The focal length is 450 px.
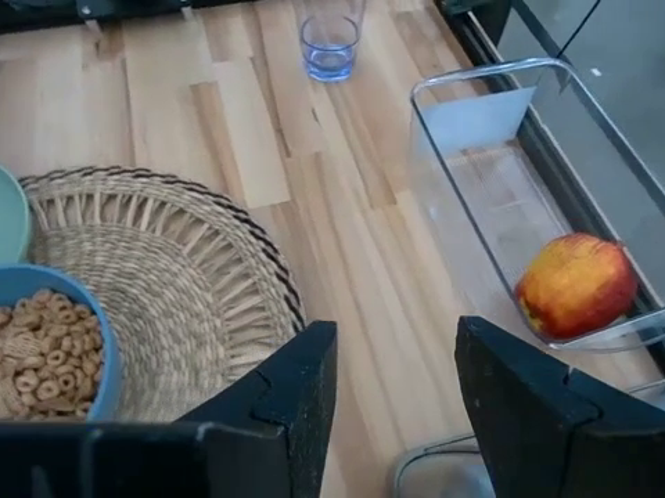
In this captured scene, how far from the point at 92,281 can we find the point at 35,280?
6.7cm

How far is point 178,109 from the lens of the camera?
0.48m

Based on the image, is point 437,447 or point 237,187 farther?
point 237,187

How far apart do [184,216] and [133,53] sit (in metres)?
0.24

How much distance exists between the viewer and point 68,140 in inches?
18.05

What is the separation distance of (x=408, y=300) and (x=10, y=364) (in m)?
0.28

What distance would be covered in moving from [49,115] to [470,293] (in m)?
0.45

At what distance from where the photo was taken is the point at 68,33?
1.756ft

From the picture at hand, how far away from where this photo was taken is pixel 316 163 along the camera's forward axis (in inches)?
17.70

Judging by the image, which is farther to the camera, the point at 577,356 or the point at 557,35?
the point at 557,35

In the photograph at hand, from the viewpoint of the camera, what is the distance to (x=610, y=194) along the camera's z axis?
392mm

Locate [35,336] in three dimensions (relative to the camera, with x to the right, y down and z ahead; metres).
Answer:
(-0.191, 0.057, 0.300)

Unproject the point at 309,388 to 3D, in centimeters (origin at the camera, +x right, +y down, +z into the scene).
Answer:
(-0.3, 2.2, 7.0)

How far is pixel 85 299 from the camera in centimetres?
30.1

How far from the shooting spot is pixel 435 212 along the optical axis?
42.5cm

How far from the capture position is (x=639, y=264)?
388mm

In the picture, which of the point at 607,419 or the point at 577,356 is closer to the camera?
the point at 607,419

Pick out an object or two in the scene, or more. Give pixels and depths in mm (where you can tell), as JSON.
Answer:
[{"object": "orange-red fruit", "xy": [578, 282], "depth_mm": 317}, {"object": "clear tray", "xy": [475, 125]}]
